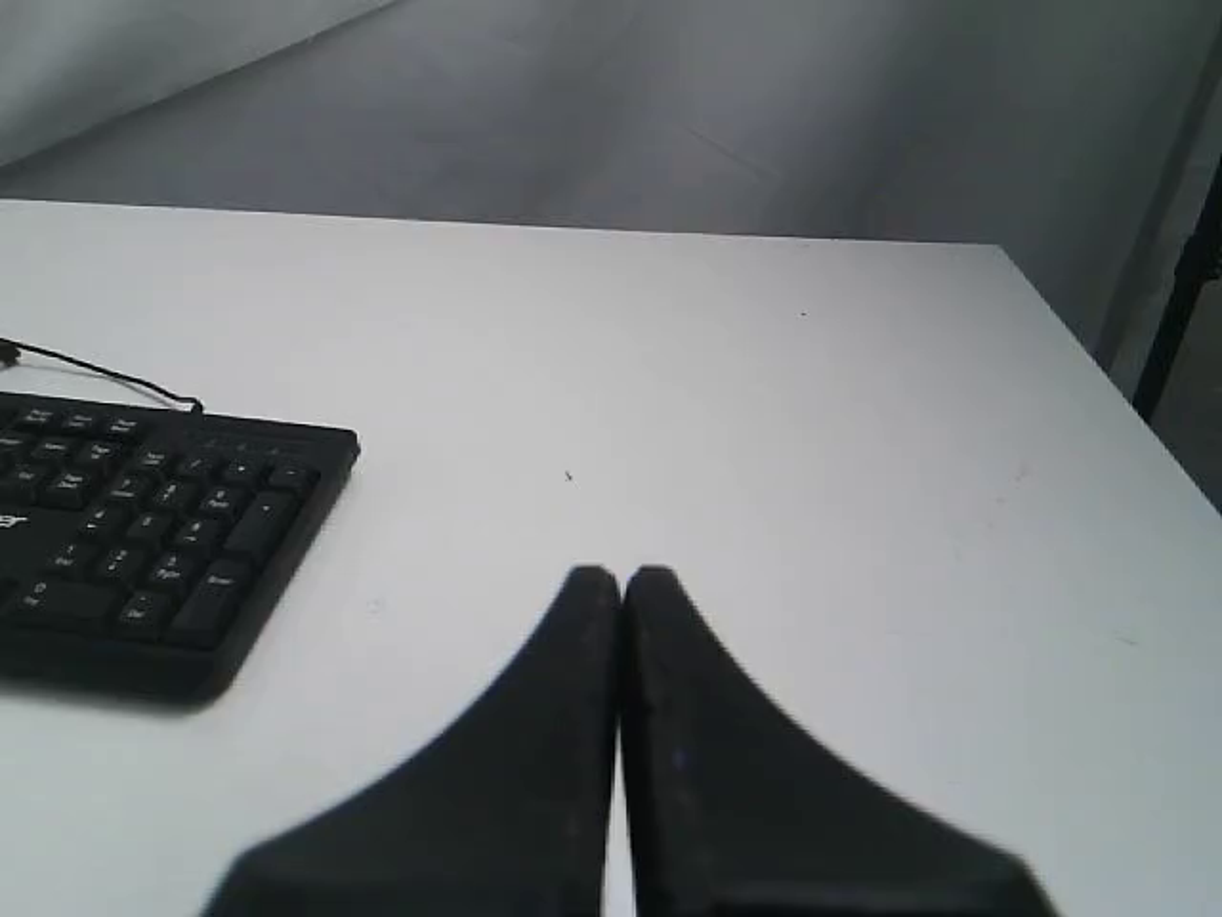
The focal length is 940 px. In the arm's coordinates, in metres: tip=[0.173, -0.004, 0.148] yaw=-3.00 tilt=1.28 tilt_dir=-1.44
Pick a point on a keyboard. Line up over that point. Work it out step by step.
Keyboard: pixel (155, 545)
Spot straight below the gripper: below the image
Offset right in the image: about -0.157 m
Offset up in the image: about 0.172 m
Image right, in the arm's axes = (cos(yaw), sin(yaw)) = (cos(-3.00), sin(-3.00)) = (-0.990, -0.141)
Image up, in the arm's axes = (-sin(yaw), cos(yaw)) = (0.141, -0.990)
Move = offset right * image right + offset up * image up = -0.157 * (-0.990, -0.141) + 0.172 * (0.141, -0.990) = (0.180, -0.148) m
Target = tip + move = (0.173, -0.004) + (0.180, -0.148) = (0.353, -0.152) m
Distance to move = sqrt(0.180^2 + (-0.148)^2) = 0.233 m
Already lined up (within 0.02 m)? 0.233 >= 0.02, so no
